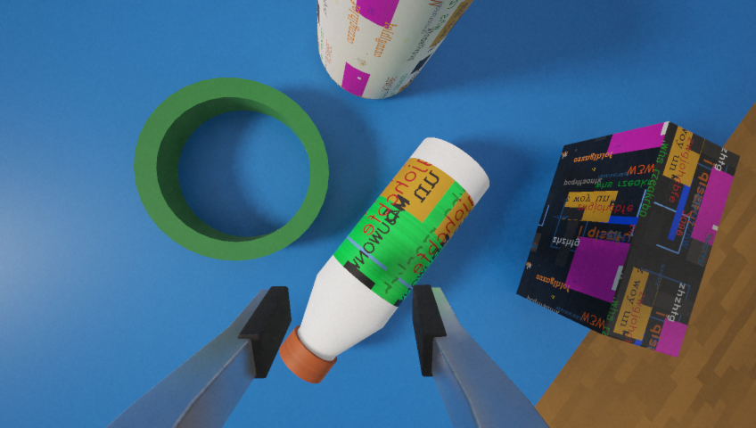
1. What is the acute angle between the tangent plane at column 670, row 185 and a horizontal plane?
0 degrees
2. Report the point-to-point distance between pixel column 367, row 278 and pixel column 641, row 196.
0.146 meters
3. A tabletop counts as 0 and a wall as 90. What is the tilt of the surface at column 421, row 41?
90 degrees
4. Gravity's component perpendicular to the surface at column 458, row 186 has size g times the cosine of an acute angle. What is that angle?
6 degrees
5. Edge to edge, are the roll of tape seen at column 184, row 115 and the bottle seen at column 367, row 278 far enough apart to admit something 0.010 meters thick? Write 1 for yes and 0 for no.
1
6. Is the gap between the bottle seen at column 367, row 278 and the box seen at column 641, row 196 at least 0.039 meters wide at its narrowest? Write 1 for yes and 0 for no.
1
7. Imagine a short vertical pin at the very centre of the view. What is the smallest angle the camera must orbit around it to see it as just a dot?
11 degrees
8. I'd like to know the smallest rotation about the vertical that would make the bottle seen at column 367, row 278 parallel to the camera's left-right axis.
51 degrees
